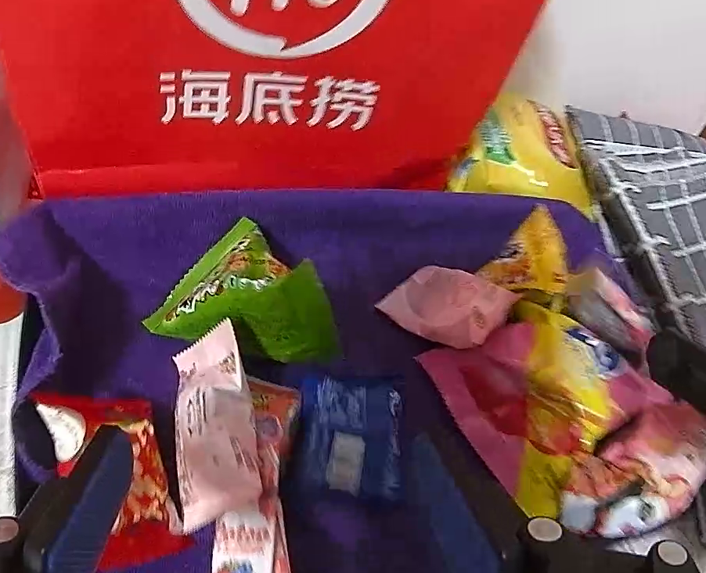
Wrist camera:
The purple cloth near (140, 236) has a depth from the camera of 21.9 centimeters.
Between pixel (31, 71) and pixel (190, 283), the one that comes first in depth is pixel (31, 71).
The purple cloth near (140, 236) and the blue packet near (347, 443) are 13.9 centimeters apart.
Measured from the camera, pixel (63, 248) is 19.4 centimeters away.
